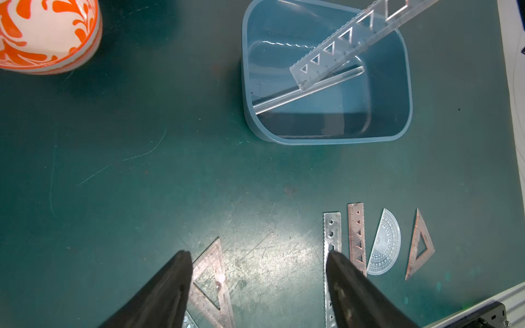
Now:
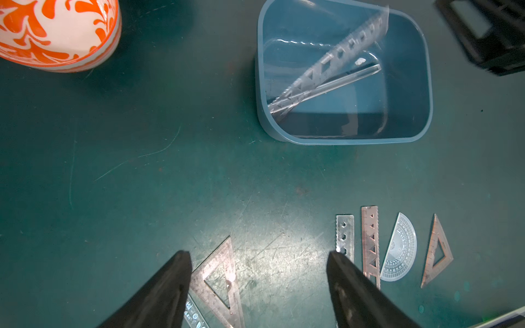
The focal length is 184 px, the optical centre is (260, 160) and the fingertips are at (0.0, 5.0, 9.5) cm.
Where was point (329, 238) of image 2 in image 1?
[317, 236]
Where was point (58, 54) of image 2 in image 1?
[34, 55]
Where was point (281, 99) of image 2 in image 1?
[267, 100]
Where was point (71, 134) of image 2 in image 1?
[51, 139]
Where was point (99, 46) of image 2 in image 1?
[79, 47]
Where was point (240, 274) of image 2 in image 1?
[230, 274]
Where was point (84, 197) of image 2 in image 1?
[66, 202]
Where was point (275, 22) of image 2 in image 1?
[260, 23]
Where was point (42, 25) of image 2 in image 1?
[17, 25]
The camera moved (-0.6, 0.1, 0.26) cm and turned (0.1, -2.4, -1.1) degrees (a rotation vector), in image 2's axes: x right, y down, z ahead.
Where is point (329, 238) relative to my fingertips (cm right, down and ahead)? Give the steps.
Same point in image 1: (317, 236)
Lens distortion: small
Corrected for the turn = (317, 236) rotated by (-0.1, 2.4, 1.1) degrees = (324, 239)
Disparity in x = 324 − 329 = -5 px, too small to triangulate
Depth by eye ≈ 27.2 cm
Right of the camera ≈ 10.2 cm
Down from the camera ≈ 10.9 cm
Offset = (right, down, depth) − fingertips = (10.2, 10.9, 27.2) − (0.0, 5.0, 9.5) = (10.2, 5.9, 17.7) cm
If I closed now, would that point be between the fingertips? no
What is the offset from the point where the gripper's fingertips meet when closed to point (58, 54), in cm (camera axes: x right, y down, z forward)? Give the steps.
Same point in image 1: (34, 55)
Lens distortion: small
Corrected for the turn = (34, 55) rotated by (-0.1, 2.4, 1.1) degrees = (55, 56)
Disparity in x = 55 − 58 = -3 px, too small to triangulate
Depth by eye ≈ 16.4 cm
Right of the camera ≈ -18.1 cm
Down from the camera ≈ -8.9 cm
Offset = (right, down, depth) − fingertips = (-18.1, -8.9, 16.4) − (0.0, 5.0, 9.5) = (-18.1, -13.9, 6.9) cm
If I closed now, would that point be between the fingertips? no
